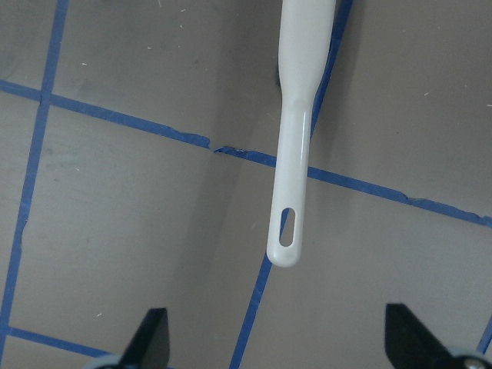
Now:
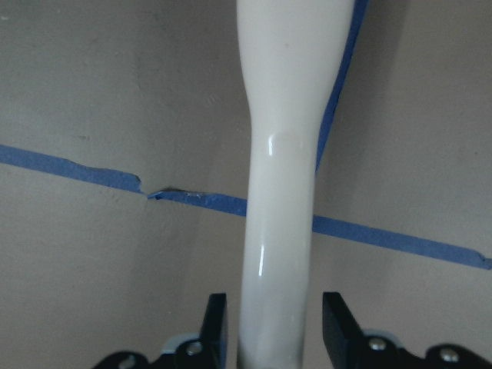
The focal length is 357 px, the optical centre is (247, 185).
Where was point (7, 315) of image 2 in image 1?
[112, 227]
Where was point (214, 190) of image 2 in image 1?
[252, 148]
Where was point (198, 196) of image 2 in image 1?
[242, 151]
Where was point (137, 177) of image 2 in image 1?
[208, 139]
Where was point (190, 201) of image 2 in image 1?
[237, 155]
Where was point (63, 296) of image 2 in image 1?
[152, 214]
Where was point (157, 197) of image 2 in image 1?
[219, 150]
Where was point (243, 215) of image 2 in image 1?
[267, 164]
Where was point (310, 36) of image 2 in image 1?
[309, 60]
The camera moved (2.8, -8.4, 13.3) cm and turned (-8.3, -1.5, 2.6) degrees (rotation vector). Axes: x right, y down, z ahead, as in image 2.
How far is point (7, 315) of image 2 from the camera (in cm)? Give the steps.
In image 1: (112, 227)
Lens distortion: small
With the camera's turn undone = (112, 227) rotated by (8.3, 1.5, -2.6) degrees = (124, 181)
Shift in y = 181 - 315 = -134 px
Pixels from centre = 181 - 185 = -4 px
Depth = (focal length * move down - pixels from centre * move ahead) / shift = (357 * (-8.4) - (-4) * 13.3) / (-134) = (-2998.8 - (-53.2)) / (-134) = -2945.6 / (-134) = 22.0 cm
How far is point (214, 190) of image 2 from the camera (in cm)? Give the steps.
In image 1: (252, 148)
Lens distortion: small
With the camera's turn undone = (252, 148) rotated by (8.3, 1.5, -2.6) degrees = (259, 94)
Shift in y = 94 - 190 = -96 px
Pixels from centre = 94 - 185 = -91 px
Depth = (focal length * move down - pixels from centre * move ahead) / shift = (357 * (-8.4) - (-91) * 13.3) / (-96) = (-2998.8 - (-1210.3)) / (-96) = -1788.5 / (-96) = 18.6 cm
